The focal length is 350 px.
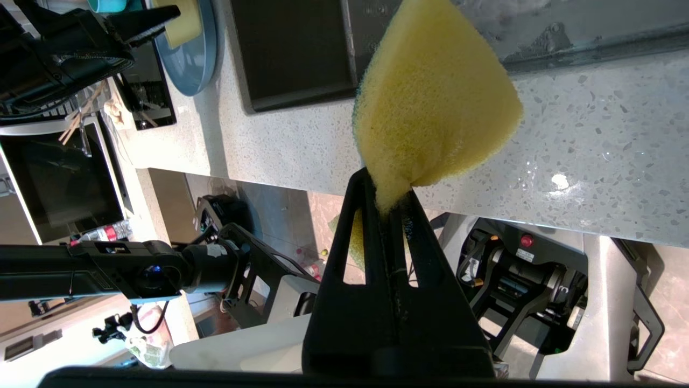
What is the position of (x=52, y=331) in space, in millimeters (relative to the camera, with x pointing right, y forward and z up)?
(-2322, 2753, -1069)

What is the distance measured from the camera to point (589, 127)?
0.20 m

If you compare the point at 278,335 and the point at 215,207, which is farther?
the point at 215,207

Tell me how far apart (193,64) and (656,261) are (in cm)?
117.1

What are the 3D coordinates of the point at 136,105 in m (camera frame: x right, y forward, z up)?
(-0.527, 0.878, 0.233)

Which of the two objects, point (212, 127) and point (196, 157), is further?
point (196, 157)

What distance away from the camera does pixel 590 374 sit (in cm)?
83.8

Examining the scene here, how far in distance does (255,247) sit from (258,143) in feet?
0.75

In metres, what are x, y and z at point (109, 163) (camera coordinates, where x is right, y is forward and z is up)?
(-0.861, 1.263, 0.122)

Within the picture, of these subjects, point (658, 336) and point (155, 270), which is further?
point (658, 336)

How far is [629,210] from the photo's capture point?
199 mm

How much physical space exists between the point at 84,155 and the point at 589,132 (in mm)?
1453

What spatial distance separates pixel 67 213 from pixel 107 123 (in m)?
0.35

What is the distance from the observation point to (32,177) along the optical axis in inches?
44.18

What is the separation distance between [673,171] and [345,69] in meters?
0.49

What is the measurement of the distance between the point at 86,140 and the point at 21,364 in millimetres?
2681

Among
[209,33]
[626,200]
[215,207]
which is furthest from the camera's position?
[215,207]

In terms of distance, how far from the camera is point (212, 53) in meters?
0.48

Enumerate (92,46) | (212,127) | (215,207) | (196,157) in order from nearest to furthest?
(92,46)
(212,127)
(196,157)
(215,207)

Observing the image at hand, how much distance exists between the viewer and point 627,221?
0.20 meters

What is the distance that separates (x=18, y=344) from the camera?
264.0 centimetres

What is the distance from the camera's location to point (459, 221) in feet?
3.34

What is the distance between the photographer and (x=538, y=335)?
106.4 cm
